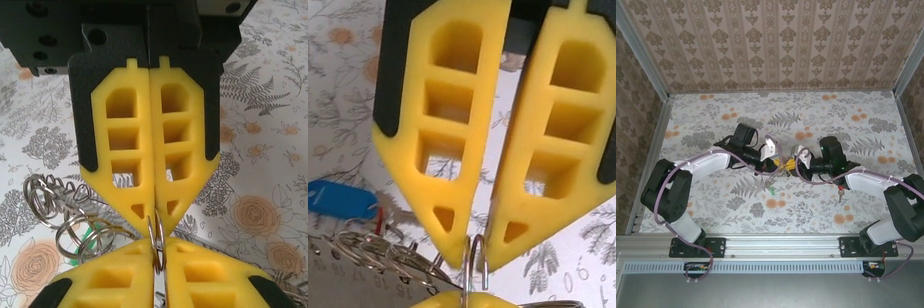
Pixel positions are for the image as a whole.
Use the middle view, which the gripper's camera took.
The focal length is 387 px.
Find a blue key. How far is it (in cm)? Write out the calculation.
Position in the image: (338, 199)
Opposite edges: (338, 218), (349, 185)
Span in the image = √((349 - 338)² + (218 - 185)²) = 35 px
Actual span ≈ 2.2 cm
Depth = focal length × actual span / span in the image = 387 × 2.2 / 35 = 24.3 cm
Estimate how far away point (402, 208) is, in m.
0.238
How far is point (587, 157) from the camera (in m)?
0.083
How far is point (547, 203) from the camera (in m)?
0.086
